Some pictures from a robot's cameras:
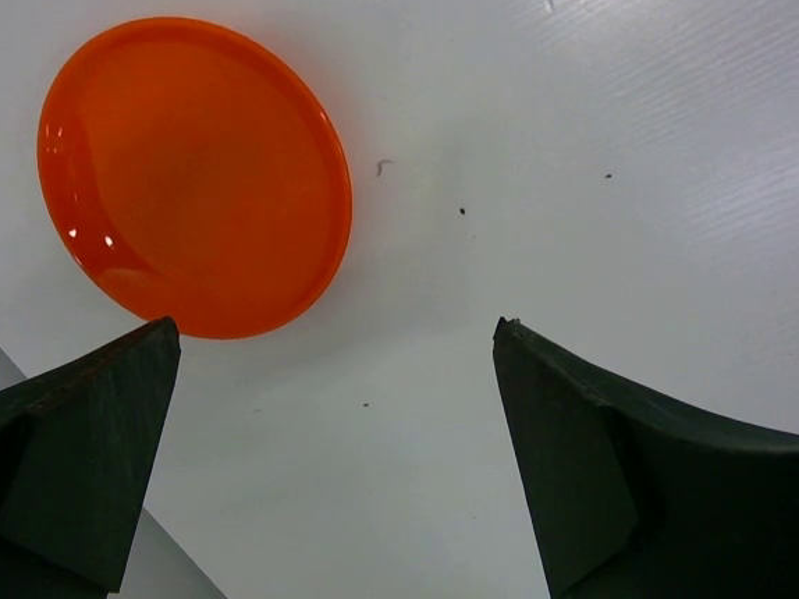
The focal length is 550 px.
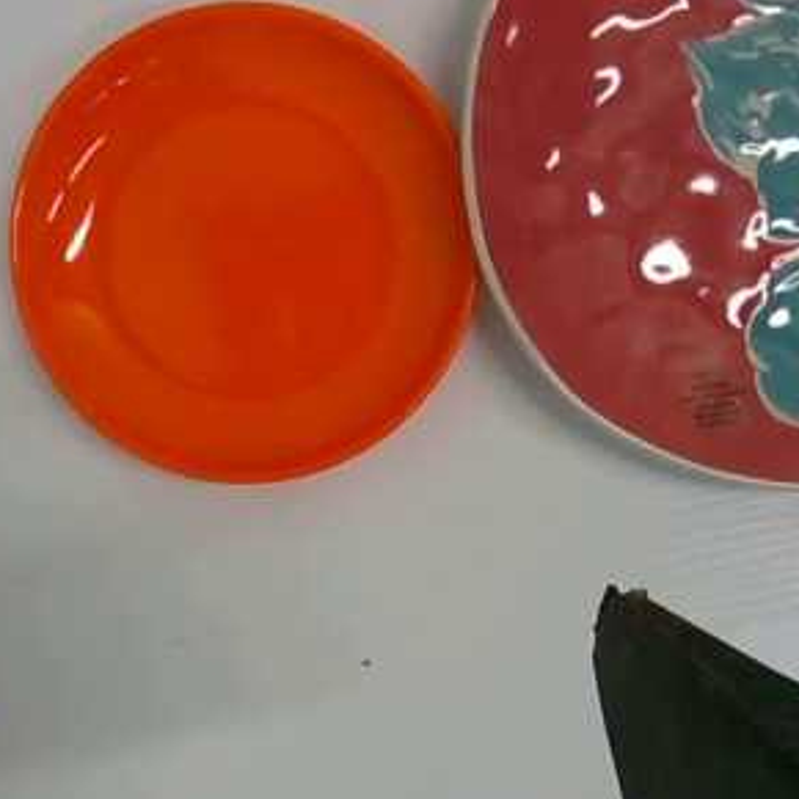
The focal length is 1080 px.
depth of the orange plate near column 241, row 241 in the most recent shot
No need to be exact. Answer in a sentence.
The camera is 35 centimeters from the orange plate near column 241, row 241 in the most recent shot.
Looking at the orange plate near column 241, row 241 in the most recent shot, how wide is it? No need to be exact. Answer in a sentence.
It measures about 15 centimeters.
